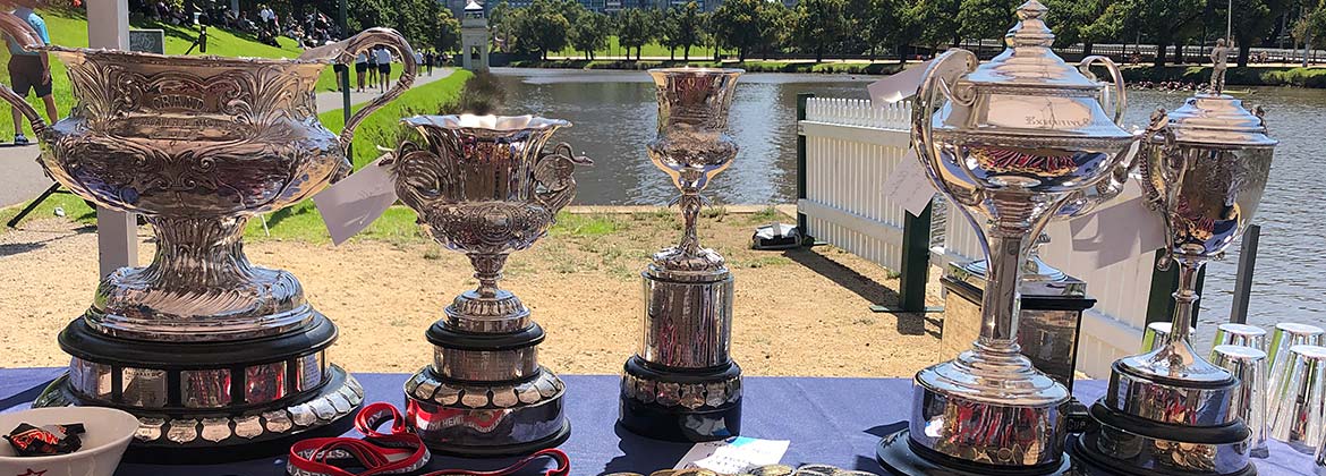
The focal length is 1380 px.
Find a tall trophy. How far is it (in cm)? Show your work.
Pixel: (687, 278)
Opposite edges: (679, 439), (695, 68)
Apparent size = √((695 - 679)² + (439 - 68)²) = 371 px
Real size ≈ 42.0 cm
Distance from the camera = focal length × real size / apparent size = 1380 × 42.0 / 371 = 156.2 cm
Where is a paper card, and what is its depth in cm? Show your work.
Pixel: (1112, 232)
Opposite edges: (1051, 244), (1163, 223)
Apparent size = √((1163 - 1051)² + (244 - 223)²) = 114 px
Real size ≈ 12.4 cm
Distance from the camera = focal length × real size / apparent size = 1380 × 12.4 / 114 = 150.1 cm
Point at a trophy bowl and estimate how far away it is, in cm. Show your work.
Pixel: (484, 321)
Opposite edges: (482, 117), (490, 453)
Apparent size = √((490 - 482)² + (453 - 117)²) = 336 px
Real size ≈ 35.8 cm
Distance from the camera = focal length × real size / apparent size = 1380 × 35.8 / 336 = 147.0 cm
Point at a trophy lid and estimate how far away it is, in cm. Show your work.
Pixel: (1218, 122)
Opposite edges: (1169, 116), (1278, 141)
Apparent size = √((1278 - 1169)² + (141 - 116)²) = 112 px
Real size ≈ 11.2 cm
Distance from the camera = focal length × real size / apparent size = 1380 × 11.2 / 112 = 138.0 cm
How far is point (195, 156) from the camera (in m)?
1.391
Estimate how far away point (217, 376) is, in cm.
143.9
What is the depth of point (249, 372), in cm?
145.6
